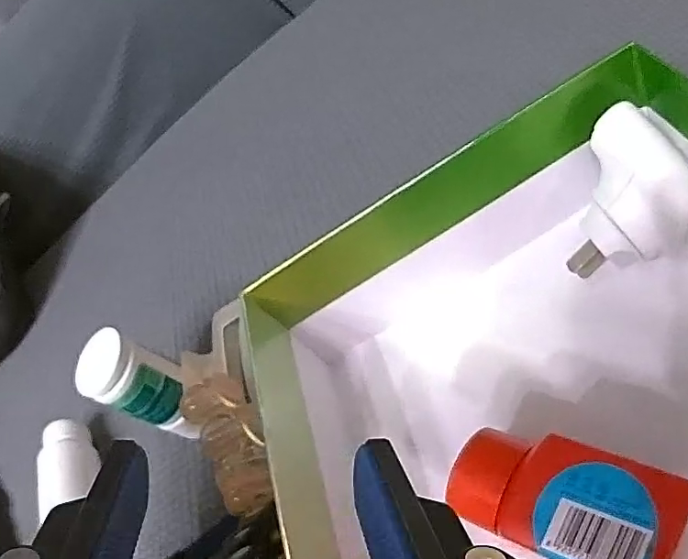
Query: what's the real distance the white plug seen at (642, 194) to the red bottle seen at (578, 510)
[A] 411 mm
[B] 219 mm
[C] 117 mm
Result: C
Query: Which of the red bottle seen at (578, 510) and the white plug seen at (642, 194) is at the front, depth-wise?
[A] the red bottle
[B] the white plug
Result: A
Query: Which sits further from the lens, the surface at (493, 21) or the surface at (658, 237)?
[A] the surface at (493, 21)
[B] the surface at (658, 237)
Result: A
Query: How far is the surface at (591, 348) located from the surface at (78, 444)?
[A] 308 mm
[B] 154 mm
Result: A
Query: Depth reading at the surface at (78, 444)?
[A] 152 mm
[B] 332 mm
[C] 70 mm
Result: B
Query: I want the one farther from the camera, the surface at (591, 348) or the surface at (145, 30).
[A] the surface at (145, 30)
[B] the surface at (591, 348)
Result: A
Query: Between the surface at (568, 184) and the surface at (493, 21), what's the distance?
[A] 197 mm
[B] 92 mm
[C] 20 mm
[D] 43 mm
Result: A
Query: How far does the surface at (568, 184) lie from the point of view of this shot?
[A] 234 mm
[B] 339 mm
Result: A
